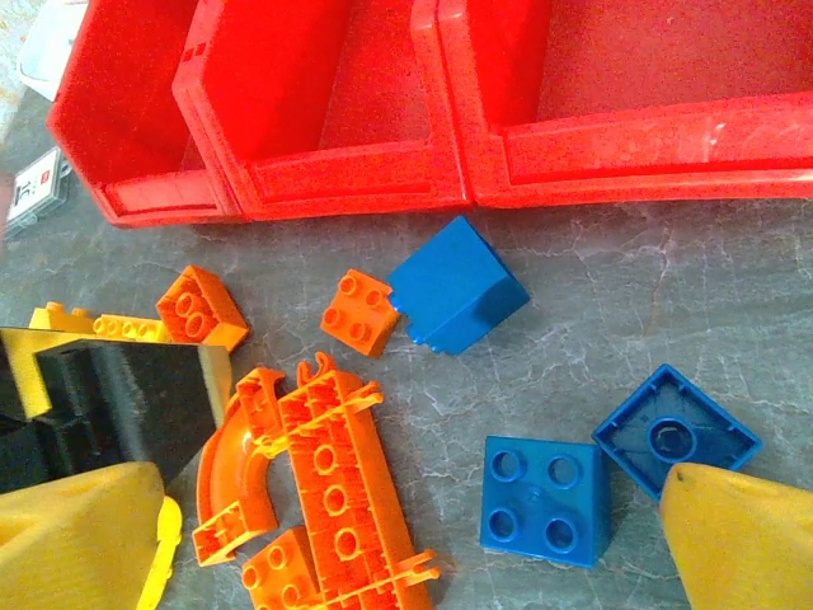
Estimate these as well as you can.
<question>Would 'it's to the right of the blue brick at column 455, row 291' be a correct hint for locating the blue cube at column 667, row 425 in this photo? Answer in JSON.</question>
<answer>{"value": "yes"}</answer>
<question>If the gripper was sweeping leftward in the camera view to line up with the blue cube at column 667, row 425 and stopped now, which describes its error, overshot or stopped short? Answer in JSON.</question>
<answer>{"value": "overshot"}</answer>
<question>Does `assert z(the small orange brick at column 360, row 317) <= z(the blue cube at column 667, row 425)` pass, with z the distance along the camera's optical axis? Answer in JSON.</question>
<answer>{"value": "no"}</answer>
